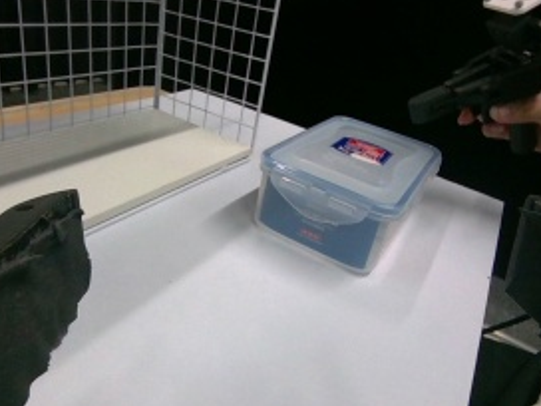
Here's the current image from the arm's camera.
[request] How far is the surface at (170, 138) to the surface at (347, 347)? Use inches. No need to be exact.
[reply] 12 in.
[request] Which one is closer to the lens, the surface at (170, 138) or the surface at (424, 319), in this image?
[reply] The surface at (424, 319).
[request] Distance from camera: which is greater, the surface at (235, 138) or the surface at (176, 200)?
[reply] The surface at (235, 138).
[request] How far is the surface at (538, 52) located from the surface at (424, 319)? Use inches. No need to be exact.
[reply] 11 in.
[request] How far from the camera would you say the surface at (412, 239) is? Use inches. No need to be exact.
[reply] 17 in.
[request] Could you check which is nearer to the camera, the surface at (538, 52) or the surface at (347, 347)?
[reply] The surface at (347, 347).
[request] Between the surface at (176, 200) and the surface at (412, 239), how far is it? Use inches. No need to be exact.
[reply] 9 in.
